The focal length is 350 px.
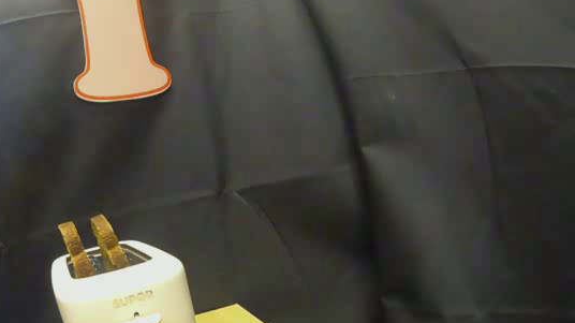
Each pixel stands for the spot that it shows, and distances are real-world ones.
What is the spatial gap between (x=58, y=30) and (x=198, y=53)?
0.253 meters

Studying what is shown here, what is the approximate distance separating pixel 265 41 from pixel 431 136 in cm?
33.9

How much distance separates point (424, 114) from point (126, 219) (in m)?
0.484

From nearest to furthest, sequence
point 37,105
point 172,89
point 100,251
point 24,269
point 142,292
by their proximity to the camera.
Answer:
point 142,292 → point 100,251 → point 24,269 → point 37,105 → point 172,89

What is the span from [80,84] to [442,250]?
593 mm

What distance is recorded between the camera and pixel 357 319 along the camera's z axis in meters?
0.516

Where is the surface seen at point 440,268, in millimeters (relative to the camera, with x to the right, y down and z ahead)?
(223, 144, 425)

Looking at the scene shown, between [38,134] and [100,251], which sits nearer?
[100,251]

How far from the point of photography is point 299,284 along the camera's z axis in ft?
1.840

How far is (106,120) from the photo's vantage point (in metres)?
0.480

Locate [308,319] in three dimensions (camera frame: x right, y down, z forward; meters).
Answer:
(0.053, 0.305, 0.550)

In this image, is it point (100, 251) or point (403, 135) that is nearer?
point (100, 251)

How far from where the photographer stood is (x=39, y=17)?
16.63 inches

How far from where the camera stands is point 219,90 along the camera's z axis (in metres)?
0.603

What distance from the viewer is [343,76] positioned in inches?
21.36

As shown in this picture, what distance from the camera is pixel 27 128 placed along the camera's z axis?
1.282 ft

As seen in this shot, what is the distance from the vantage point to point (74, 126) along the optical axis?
443 mm

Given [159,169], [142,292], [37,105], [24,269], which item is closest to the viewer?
[142,292]

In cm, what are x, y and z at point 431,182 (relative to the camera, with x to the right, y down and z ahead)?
(20.5, 2.0, 45.4)

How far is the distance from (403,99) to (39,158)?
1.758 feet

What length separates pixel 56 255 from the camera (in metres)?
0.391

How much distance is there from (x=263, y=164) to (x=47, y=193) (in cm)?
35.0

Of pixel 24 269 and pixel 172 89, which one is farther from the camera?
pixel 172 89
